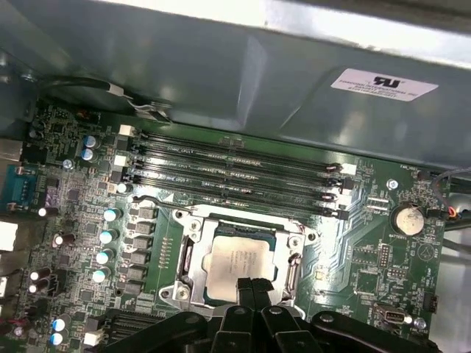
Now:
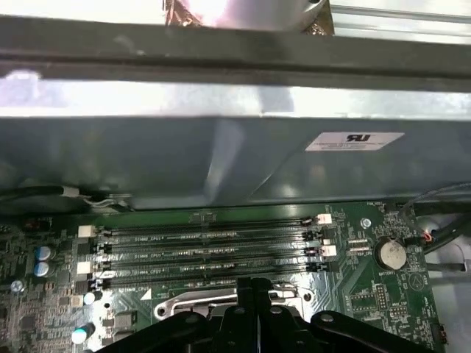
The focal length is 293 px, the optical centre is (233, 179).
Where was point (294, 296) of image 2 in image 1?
[299, 232]
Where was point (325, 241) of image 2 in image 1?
[344, 191]
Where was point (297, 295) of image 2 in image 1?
[302, 232]
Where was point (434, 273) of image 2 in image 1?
[450, 251]
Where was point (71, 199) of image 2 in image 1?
[116, 98]
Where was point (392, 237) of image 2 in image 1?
[415, 204]
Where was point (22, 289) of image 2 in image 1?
[71, 167]
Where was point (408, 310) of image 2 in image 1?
[407, 275]
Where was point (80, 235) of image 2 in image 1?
[121, 133]
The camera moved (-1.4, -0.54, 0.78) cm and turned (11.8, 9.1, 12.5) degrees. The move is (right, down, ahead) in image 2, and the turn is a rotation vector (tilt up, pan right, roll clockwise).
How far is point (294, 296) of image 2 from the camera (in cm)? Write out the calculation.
In image 1: (299, 232)
Lens distortion: small
Corrected for the turn = (299, 232) rotated by (-11.8, -9.1, -12.5) degrees = (271, 284)
Shift in x = 271 - 294 = -23 px
Pixels from centre = 271 - 233 = 38 px
Depth = (focal length · move right - pixels from centre · move ahead) / shift = (293 · (-1.4) - 38 · 0.78) / (-23) = (-410.2 - 29.64) / (-23) = -439.84 / (-23) = 19.1 cm
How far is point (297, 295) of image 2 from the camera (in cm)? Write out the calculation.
In image 1: (302, 232)
Lens distortion: small
Corrected for the turn = (302, 232) rotated by (-11.8, -9.1, -12.5) degrees = (274, 283)
Shift in x = 274 - 297 = -23 px
Pixels from centre = 274 - 233 = 41 px
Depth = (focal length · move right - pixels from centre · move ahead) / shift = (293 · (-1.4) - 41 · 0.78) / (-23) = (-410.2 - 31.98) / (-23) = -442.18 / (-23) = 19.2 cm
